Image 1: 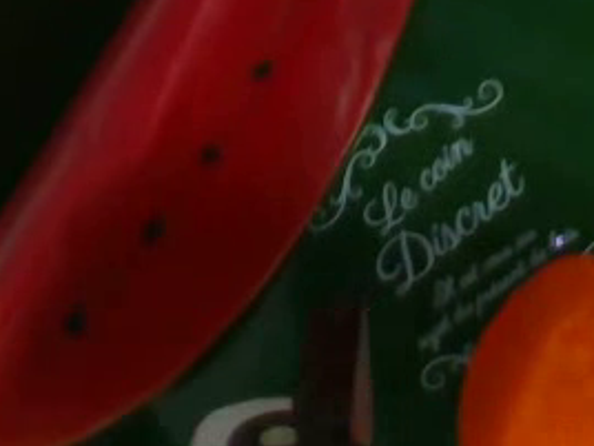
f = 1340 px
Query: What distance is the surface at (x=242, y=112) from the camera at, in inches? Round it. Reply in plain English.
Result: I'd estimate 10in.
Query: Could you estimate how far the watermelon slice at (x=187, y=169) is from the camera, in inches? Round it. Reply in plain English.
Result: 10in, roughly.
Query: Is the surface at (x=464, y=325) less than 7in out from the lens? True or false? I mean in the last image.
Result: false
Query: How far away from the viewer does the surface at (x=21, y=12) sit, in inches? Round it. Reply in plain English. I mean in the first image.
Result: Its depth is about 11in.
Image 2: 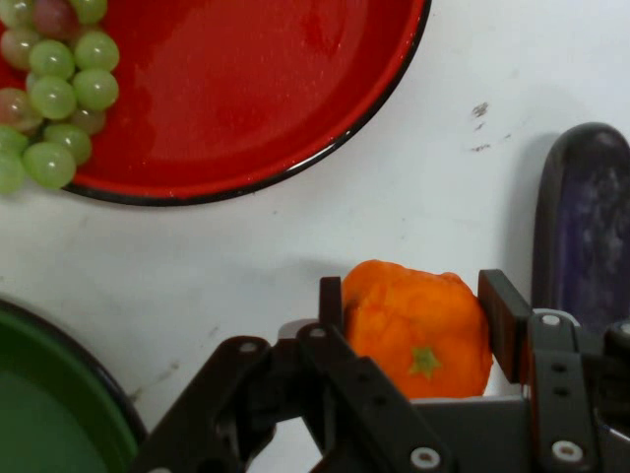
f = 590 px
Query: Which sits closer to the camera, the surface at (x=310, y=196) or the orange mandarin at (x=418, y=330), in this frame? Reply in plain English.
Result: The orange mandarin at (x=418, y=330) is closer to the camera.
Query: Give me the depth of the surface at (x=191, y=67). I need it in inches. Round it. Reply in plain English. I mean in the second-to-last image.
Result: 9in.
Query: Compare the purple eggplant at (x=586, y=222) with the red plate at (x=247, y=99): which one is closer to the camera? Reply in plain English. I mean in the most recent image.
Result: The purple eggplant is in front.
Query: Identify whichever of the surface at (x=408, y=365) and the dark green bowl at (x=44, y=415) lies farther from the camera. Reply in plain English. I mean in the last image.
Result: Probably the dark green bowl at (x=44, y=415).
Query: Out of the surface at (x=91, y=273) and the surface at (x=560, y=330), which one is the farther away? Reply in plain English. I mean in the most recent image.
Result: The surface at (x=91, y=273), I'd say.
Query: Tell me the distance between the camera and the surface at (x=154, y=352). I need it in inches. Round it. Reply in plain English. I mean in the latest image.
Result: Somewhere near 11in.
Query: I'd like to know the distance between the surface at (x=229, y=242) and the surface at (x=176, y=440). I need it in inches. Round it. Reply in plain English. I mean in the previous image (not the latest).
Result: Around 2in, point to point.
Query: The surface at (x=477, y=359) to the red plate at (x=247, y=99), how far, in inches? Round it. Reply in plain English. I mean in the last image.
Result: About 7in.
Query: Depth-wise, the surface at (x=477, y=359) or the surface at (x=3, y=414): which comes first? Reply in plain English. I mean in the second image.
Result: That would be the surface at (x=477, y=359).
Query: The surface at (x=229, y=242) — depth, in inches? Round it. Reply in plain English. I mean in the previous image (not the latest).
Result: The depth is 11in.
